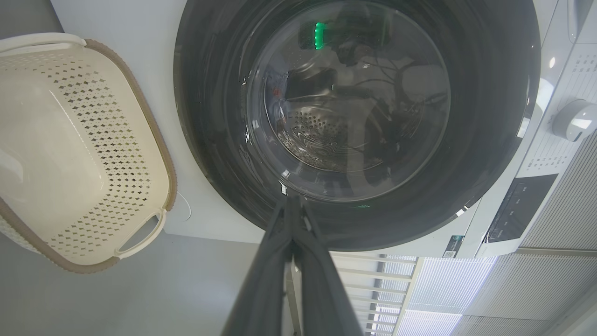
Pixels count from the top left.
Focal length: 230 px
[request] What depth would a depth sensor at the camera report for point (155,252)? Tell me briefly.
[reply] 56.2 cm, roughly.
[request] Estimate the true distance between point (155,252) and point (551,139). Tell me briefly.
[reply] About 78.3 cm.
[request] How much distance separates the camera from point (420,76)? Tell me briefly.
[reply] About 30.5 cm from the camera.
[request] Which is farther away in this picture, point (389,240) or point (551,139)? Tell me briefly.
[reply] Farther: point (389,240)
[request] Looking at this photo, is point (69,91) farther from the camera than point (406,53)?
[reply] yep
